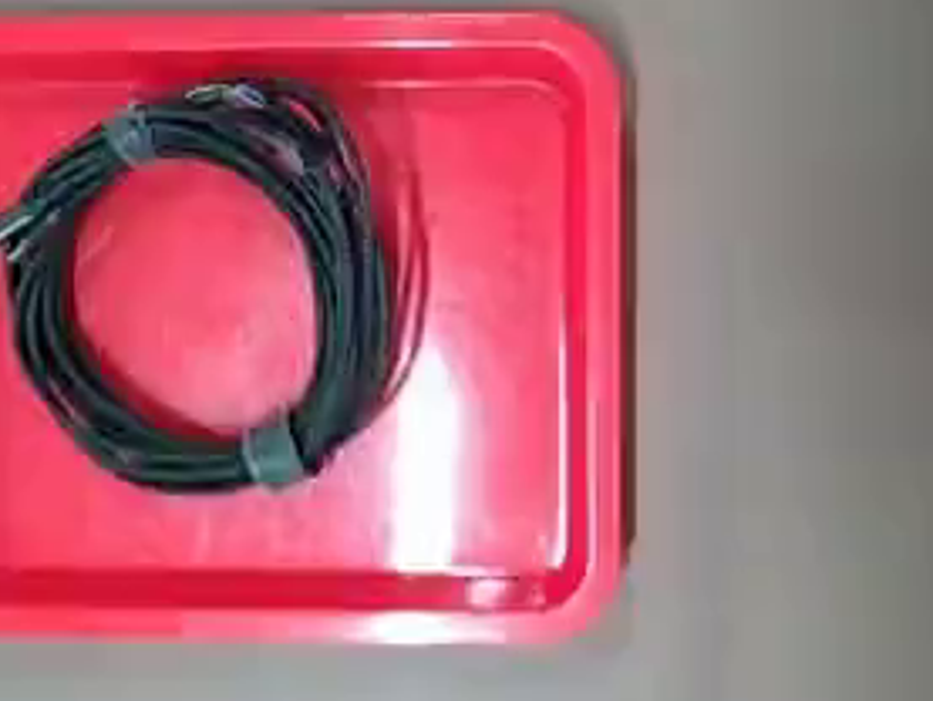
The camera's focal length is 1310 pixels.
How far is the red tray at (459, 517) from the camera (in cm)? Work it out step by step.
True span: about 26.8 cm
Opposite edges: (230, 18), (230, 638)
Span in the image = 638 - 18 = 620 px
Distance from the camera = focal length * true span / span in the image = 1310 * 26.8 / 620 = 56.6 cm
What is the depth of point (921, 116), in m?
0.563
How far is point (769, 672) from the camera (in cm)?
58.9
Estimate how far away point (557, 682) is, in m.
0.593
